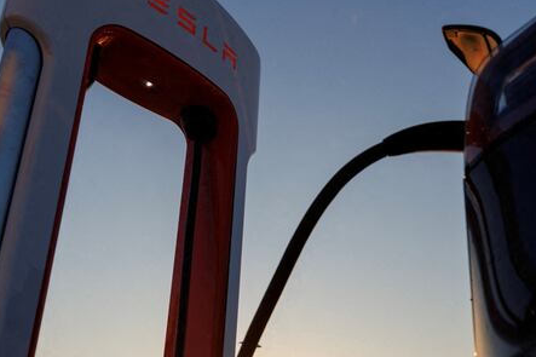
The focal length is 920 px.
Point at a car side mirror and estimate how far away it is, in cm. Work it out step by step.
Location: (472, 44)
Opposite edges: (443, 33), (495, 53)
Size in pixels = sqrt((495 - 443)^2 + (53 - 33)^2) = 56 px
Actual size: about 23.5 cm
Distance = focal length * actual size / size in pixels = 920 * 23.5 / 56 = 386.1 cm
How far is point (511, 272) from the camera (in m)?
3.170
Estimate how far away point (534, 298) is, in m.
3.084
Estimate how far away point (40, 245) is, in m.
5.608
